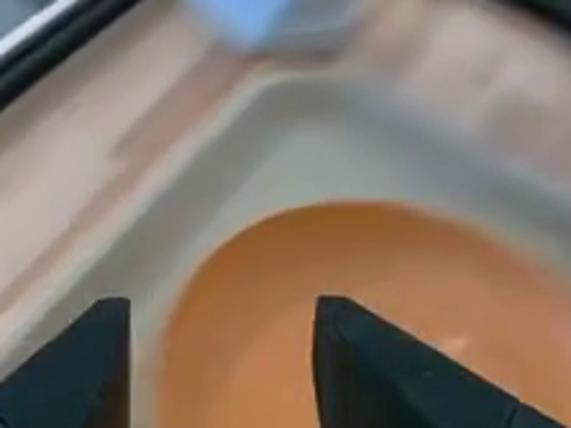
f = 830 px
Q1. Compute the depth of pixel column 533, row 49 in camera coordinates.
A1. 646 millimetres

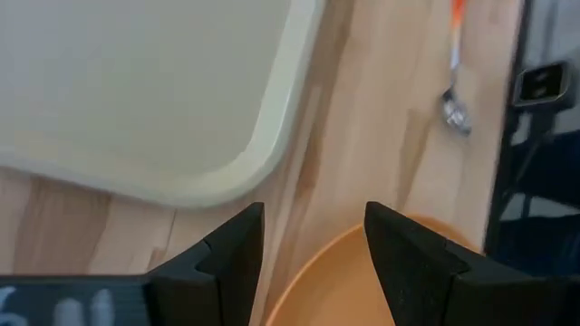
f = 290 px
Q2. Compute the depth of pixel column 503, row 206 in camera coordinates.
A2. 321 millimetres

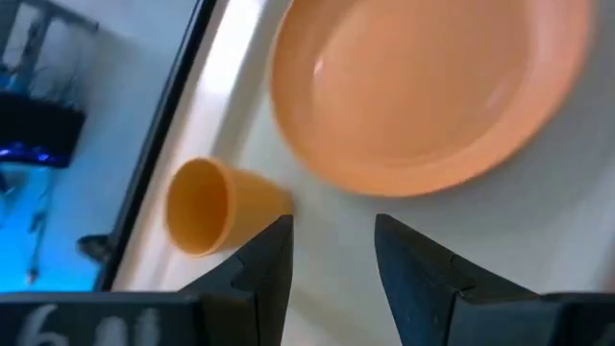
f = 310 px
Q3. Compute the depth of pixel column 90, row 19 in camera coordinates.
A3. 2644 millimetres

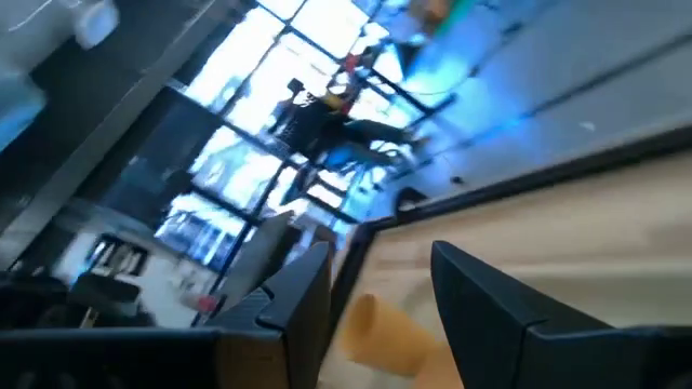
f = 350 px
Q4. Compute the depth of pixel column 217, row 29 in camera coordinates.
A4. 3638 millimetres

